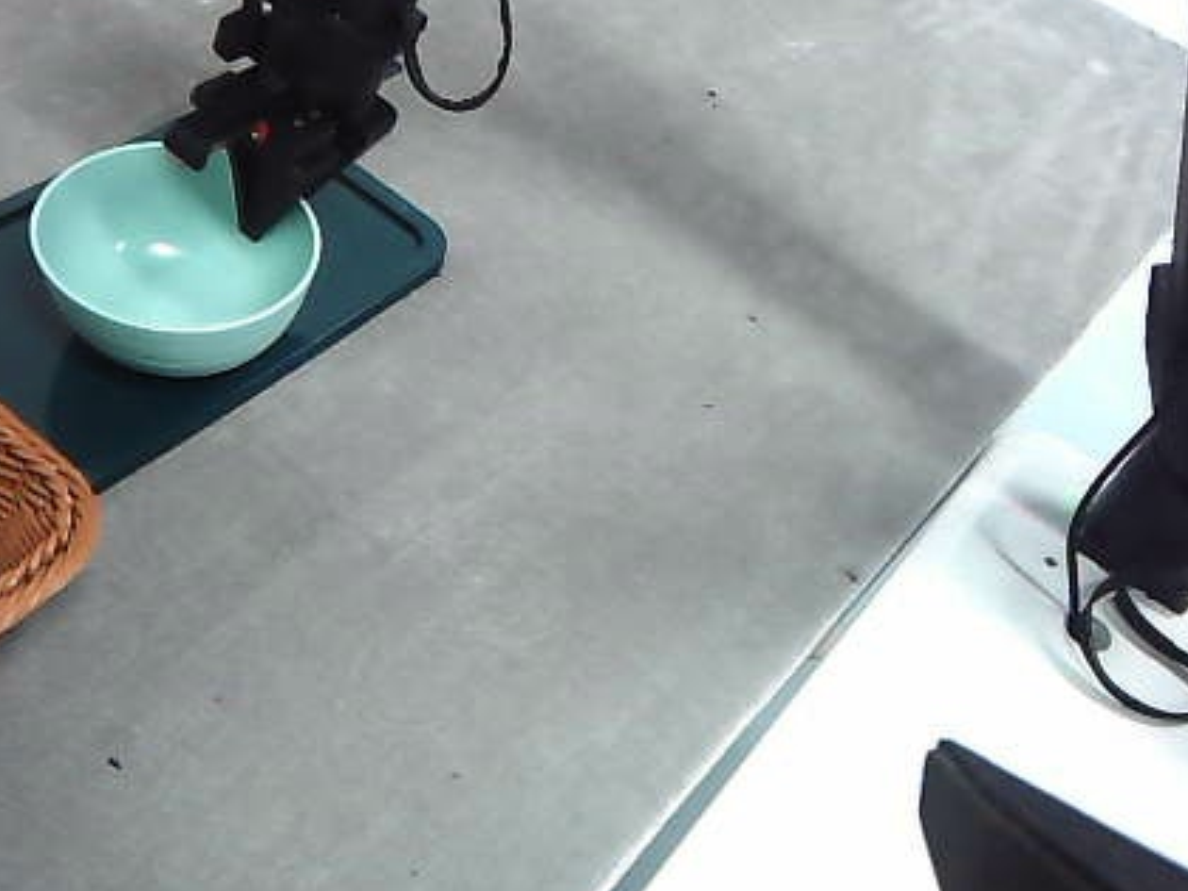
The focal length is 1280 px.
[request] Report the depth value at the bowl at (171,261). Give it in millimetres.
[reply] 597 mm
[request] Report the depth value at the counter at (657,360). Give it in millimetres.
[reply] 631 mm
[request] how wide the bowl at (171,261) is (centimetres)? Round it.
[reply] 12 cm
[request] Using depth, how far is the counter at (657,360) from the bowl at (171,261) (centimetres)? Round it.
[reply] 24 cm
